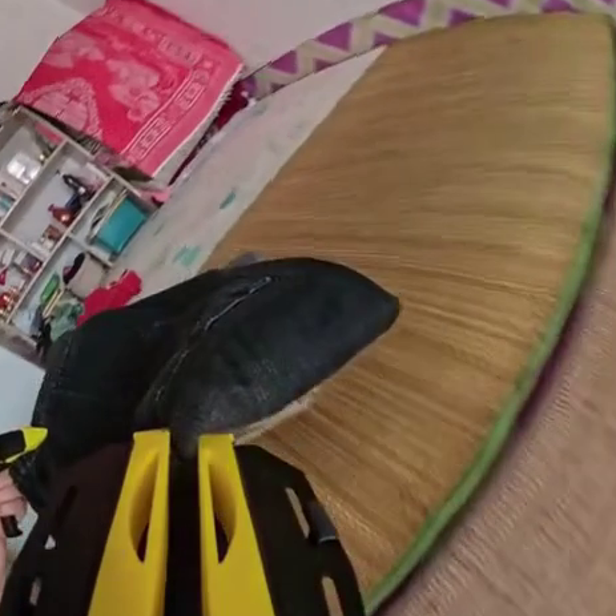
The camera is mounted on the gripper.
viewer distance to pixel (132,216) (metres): 2.646
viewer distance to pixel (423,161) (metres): 0.857
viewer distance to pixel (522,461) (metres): 0.373
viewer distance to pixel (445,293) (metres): 0.587
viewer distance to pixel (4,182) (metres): 2.174
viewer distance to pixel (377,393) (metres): 0.535
